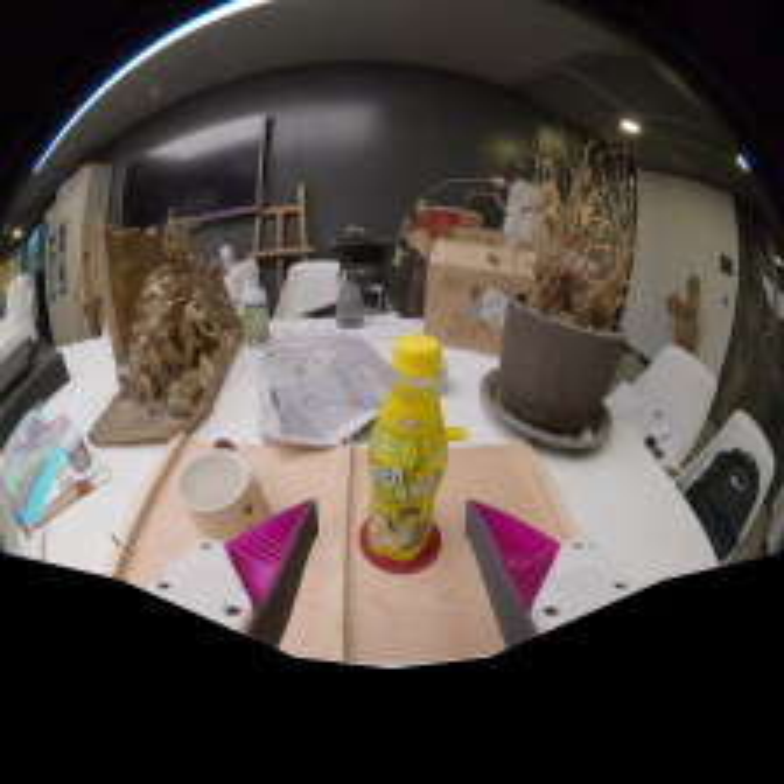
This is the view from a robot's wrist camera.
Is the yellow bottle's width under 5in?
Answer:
yes
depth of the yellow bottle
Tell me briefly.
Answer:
8.2in or so.
